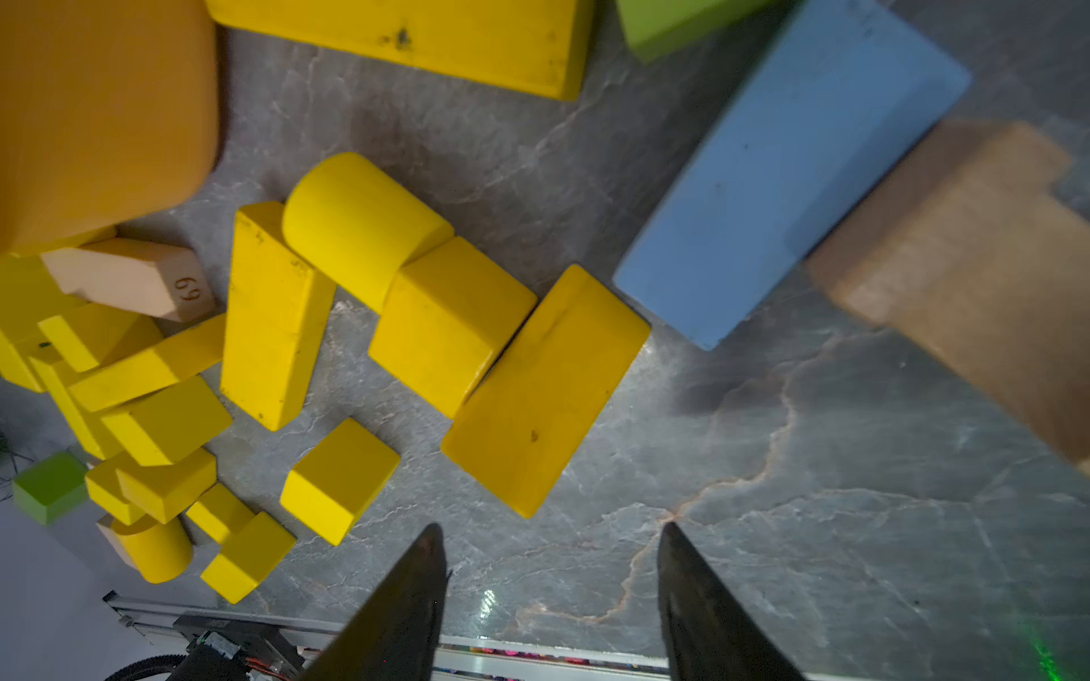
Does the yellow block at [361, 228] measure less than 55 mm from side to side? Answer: Yes
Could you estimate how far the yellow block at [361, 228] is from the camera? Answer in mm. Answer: 92 mm
